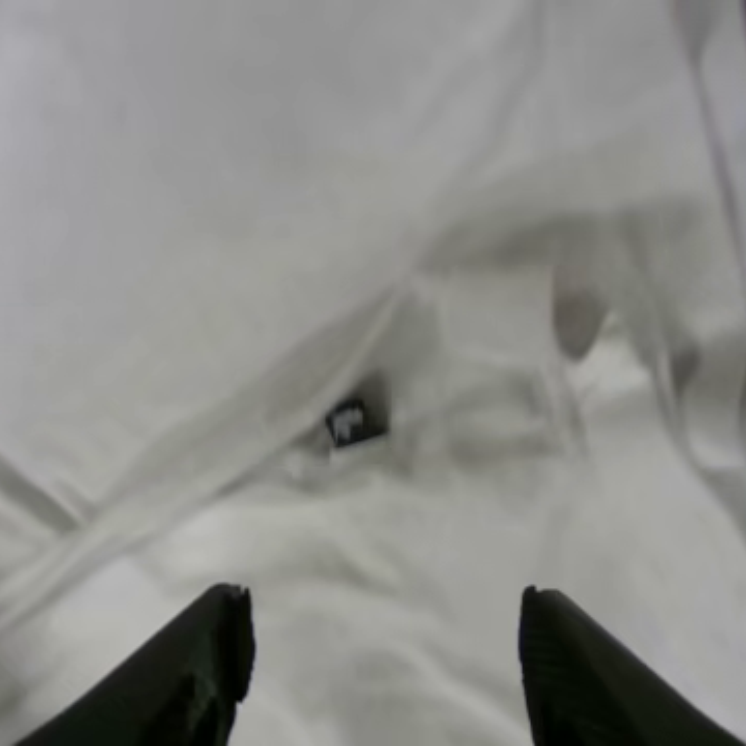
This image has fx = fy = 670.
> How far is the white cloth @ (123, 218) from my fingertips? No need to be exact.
17 cm
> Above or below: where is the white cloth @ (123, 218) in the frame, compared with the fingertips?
above
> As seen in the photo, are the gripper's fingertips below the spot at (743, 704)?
no
